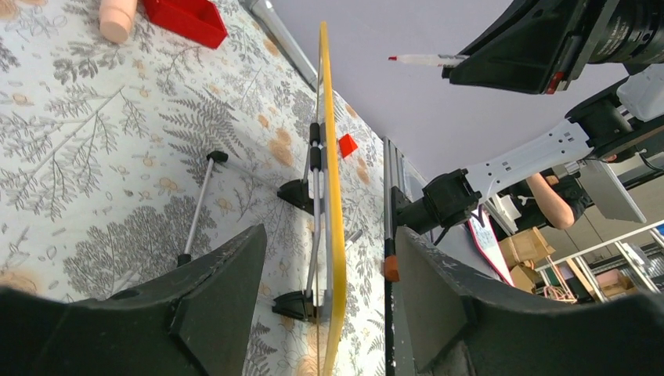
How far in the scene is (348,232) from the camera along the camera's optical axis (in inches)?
19.95

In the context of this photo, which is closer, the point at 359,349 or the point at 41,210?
the point at 41,210

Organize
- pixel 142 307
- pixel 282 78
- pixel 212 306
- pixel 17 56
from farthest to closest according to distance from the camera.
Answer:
1. pixel 282 78
2. pixel 17 56
3. pixel 212 306
4. pixel 142 307

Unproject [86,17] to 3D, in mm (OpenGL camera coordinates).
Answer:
(-254, 179, -342)

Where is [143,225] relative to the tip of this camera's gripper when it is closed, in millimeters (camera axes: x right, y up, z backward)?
(-153, -9, -123)

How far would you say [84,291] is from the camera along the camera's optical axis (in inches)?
8.62

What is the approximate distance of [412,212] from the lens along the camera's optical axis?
0.627m

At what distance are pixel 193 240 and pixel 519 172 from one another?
0.507 meters

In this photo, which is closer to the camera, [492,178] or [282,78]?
[492,178]

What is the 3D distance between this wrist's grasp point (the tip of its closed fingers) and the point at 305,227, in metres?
0.288

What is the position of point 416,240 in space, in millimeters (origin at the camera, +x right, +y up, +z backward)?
(29, -17, -119)

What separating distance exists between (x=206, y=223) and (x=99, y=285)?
10.6cm

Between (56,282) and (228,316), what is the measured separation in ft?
0.609

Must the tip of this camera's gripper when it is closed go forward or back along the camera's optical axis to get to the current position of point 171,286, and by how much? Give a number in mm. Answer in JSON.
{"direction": "back", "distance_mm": 70}

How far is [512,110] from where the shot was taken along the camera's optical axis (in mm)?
831

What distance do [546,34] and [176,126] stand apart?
0.358 m

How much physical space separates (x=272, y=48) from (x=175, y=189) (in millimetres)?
436

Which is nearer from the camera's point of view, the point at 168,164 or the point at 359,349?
the point at 168,164

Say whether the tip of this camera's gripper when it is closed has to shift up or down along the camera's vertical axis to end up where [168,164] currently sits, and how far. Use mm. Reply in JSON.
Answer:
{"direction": "up", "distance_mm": 45}

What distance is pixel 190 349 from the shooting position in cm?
7.3

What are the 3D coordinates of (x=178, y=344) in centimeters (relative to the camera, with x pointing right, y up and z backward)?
(-3.1, -3.1, -6.8)

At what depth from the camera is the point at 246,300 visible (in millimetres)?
116

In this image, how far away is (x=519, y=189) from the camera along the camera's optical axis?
5.246 feet

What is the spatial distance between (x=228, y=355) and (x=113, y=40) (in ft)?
1.246

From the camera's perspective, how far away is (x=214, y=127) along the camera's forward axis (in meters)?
0.402

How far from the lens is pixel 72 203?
0.241 meters

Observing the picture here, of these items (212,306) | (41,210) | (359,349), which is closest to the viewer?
(212,306)
